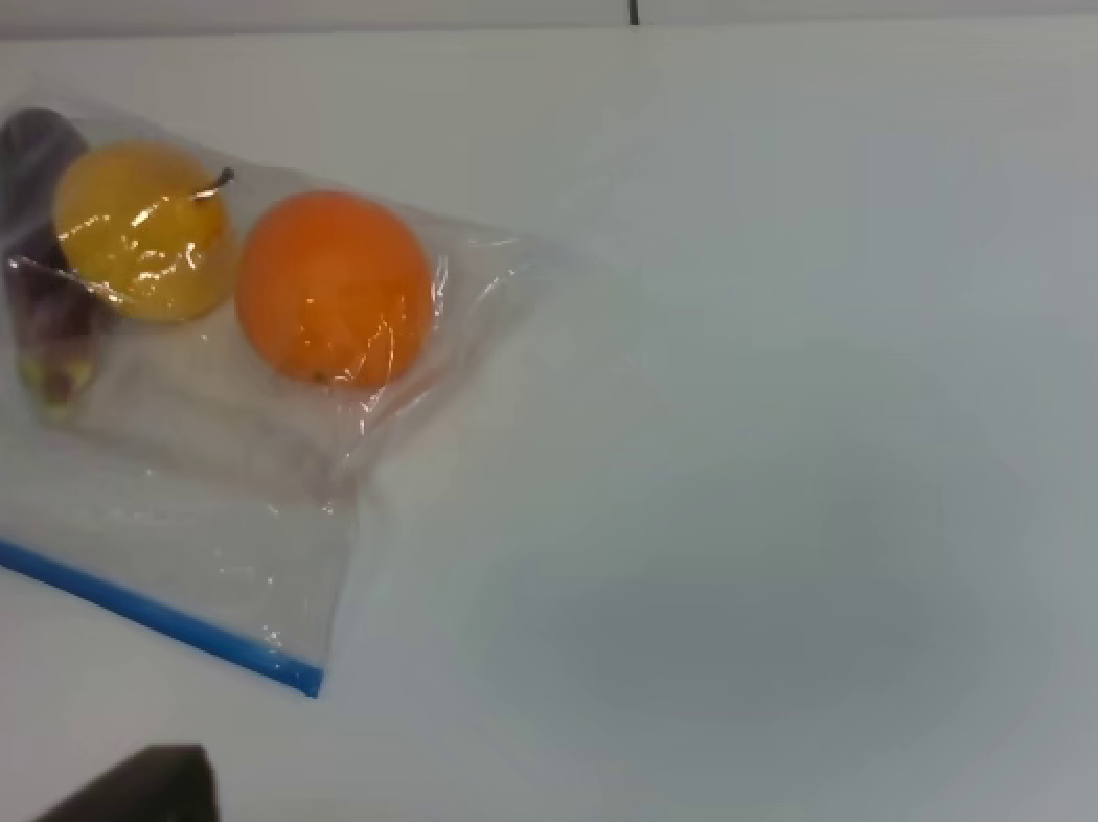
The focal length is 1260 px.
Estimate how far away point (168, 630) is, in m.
0.461
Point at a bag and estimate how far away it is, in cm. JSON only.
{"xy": [224, 323], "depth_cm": 53.9}
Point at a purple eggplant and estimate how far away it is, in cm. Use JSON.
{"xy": [63, 323], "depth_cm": 54.1}
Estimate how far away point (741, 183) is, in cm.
57.6
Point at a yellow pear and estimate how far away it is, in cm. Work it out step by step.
Location: (141, 214)
Endpoints: (138, 140), (152, 319)
Size in the image = √((152 - 138)² + (319 - 140)²) = 180 px
Real size ≈ 7.3 cm
Depth = focal length · real size / size in the image = 1260 · 7.3 / 180 = 51.1 cm
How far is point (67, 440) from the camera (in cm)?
52.0
